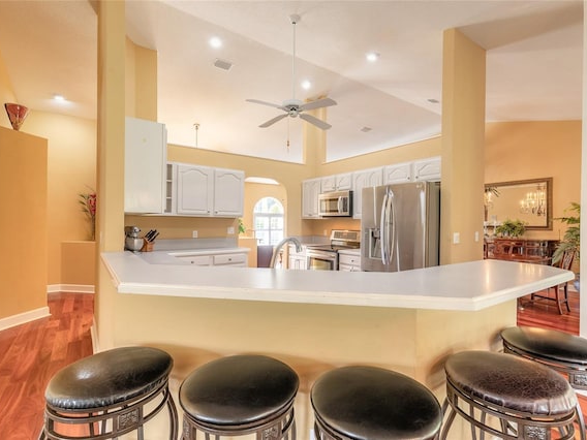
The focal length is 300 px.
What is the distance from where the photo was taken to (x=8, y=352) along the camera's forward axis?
9.34 feet

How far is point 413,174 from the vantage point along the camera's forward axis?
13.2 ft

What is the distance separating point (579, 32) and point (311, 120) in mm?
2648

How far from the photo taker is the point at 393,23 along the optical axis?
9.14 ft

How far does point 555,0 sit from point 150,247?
4.19 meters

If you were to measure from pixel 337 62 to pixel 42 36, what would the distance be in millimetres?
3357

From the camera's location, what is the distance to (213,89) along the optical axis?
200 inches

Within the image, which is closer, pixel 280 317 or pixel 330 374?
pixel 330 374

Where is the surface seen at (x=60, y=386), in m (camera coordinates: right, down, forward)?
(-0.86, 0.62, 1.13)

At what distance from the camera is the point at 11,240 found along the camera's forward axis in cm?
355

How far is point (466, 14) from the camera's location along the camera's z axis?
265 centimetres

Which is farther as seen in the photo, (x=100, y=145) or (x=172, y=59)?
(x=172, y=59)

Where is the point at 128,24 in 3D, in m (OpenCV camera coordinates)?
(-1.81, -2.16, 3.34)

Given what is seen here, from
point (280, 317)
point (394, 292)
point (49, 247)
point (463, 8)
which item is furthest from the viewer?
point (49, 247)

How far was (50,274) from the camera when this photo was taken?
5.31 m

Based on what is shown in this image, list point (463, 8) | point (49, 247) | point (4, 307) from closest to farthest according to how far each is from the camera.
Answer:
point (463, 8) < point (4, 307) < point (49, 247)

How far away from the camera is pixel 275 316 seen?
56.4 inches

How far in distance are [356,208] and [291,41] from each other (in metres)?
2.63

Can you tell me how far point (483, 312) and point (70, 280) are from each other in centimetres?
624

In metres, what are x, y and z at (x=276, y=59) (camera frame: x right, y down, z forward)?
(-0.23, -2.25, 4.20)

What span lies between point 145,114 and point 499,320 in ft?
13.4

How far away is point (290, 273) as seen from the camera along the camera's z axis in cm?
145
